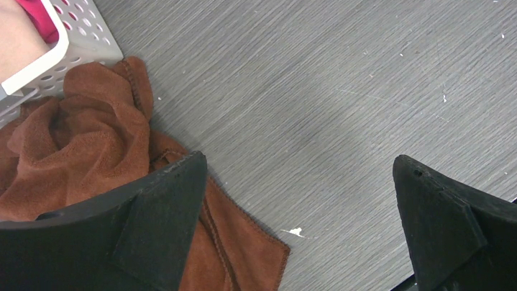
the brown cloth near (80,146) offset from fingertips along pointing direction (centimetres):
5.8
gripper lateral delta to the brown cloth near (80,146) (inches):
6.8 left
